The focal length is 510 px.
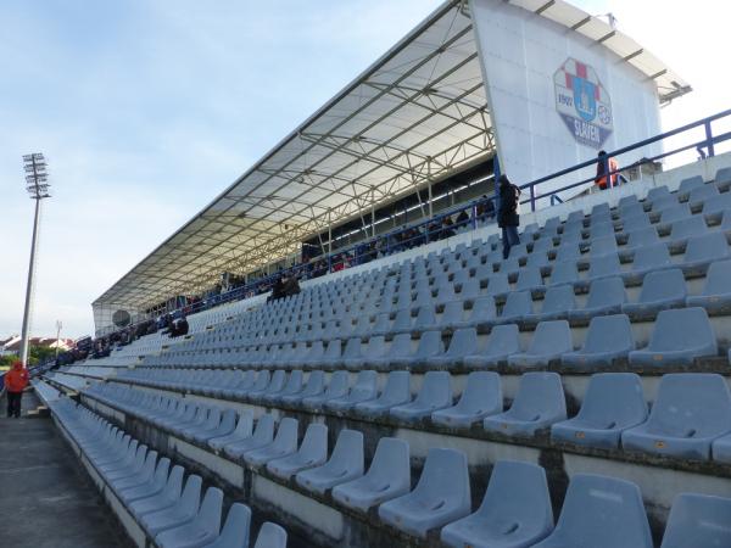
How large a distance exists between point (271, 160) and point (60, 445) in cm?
991

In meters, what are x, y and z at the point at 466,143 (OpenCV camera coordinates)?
(3.07, -4.00, 15.62)

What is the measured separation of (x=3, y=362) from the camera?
133 ft

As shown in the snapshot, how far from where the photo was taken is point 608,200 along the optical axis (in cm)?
741

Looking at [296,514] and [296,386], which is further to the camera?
[296,386]

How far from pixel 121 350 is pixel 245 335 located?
519 inches

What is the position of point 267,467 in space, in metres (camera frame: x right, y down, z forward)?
(-0.62, 1.21, 3.22)

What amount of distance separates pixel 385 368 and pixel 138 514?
2105 millimetres

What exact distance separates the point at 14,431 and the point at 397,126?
38.1ft

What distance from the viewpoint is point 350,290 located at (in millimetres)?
9547

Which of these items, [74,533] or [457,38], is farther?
[457,38]

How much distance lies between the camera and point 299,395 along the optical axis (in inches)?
174

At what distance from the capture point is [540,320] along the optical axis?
153 inches

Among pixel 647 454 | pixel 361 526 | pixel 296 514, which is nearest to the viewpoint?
pixel 647 454

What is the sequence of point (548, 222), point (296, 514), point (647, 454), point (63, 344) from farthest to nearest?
point (63, 344)
point (548, 222)
point (296, 514)
point (647, 454)

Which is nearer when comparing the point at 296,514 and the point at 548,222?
the point at 296,514

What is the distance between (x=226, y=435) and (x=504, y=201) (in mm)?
4598

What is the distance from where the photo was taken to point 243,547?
2338mm

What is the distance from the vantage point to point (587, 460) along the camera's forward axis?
6.90ft

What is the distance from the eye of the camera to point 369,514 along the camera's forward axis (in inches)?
88.8

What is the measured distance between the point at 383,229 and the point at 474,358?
59.8 feet

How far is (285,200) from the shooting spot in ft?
65.2

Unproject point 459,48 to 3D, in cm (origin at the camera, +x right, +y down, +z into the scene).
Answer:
(208, -499, 1130)
